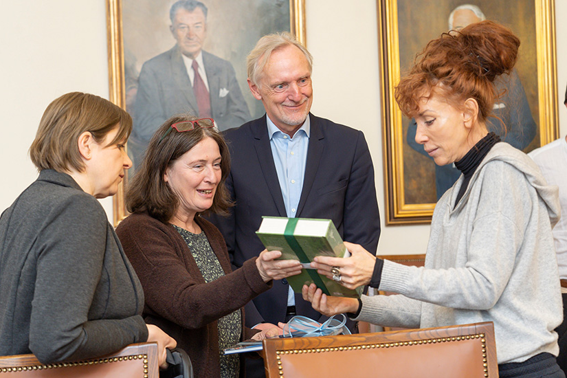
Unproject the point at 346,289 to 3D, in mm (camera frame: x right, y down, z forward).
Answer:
(186, 300, 1809)

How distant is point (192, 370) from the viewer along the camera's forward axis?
176cm

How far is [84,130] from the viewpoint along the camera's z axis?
1686 millimetres

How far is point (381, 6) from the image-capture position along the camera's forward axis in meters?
4.09

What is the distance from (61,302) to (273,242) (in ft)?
1.89

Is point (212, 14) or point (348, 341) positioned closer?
point (348, 341)

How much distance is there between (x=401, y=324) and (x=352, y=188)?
3.10 ft

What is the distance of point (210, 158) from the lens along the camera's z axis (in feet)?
7.50

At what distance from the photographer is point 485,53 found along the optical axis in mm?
1831

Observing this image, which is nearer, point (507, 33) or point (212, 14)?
point (507, 33)

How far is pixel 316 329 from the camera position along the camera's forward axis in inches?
80.5

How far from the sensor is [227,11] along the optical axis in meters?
4.04

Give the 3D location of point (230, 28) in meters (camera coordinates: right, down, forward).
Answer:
(-0.35, -1.08, 4.05)

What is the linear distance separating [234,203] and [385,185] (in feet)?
5.85

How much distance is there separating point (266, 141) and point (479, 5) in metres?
2.13

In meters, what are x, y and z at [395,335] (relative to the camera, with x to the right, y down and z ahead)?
(0.32, 0.41, 1.71)

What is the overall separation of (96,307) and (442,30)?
3.34m

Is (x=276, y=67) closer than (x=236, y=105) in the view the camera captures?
Yes

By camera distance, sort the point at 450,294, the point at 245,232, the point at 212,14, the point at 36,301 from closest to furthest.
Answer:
the point at 36,301
the point at 450,294
the point at 245,232
the point at 212,14

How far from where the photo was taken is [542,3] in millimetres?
4173

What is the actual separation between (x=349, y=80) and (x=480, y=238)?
263 centimetres

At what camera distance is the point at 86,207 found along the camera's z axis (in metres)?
1.49

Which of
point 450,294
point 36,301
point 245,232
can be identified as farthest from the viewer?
point 245,232
